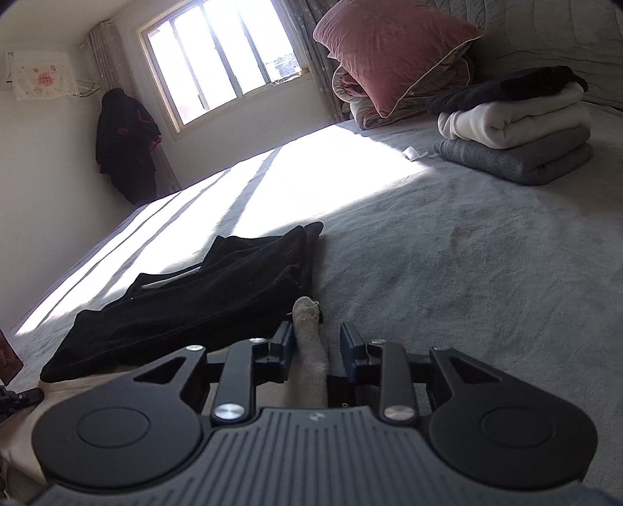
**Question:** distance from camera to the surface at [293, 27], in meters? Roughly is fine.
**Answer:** It's about 1.86 meters away.

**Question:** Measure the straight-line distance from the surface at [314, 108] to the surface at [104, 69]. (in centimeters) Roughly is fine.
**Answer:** Straight line: 218 centimeters.

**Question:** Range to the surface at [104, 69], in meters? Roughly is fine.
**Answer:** Approximately 1.79 meters.

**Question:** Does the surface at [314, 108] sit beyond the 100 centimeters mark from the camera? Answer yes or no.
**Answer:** Yes.

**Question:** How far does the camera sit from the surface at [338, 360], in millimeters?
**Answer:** It's about 133 millimeters away.

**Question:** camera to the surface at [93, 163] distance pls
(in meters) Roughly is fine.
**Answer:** Estimated at 1.87 meters.

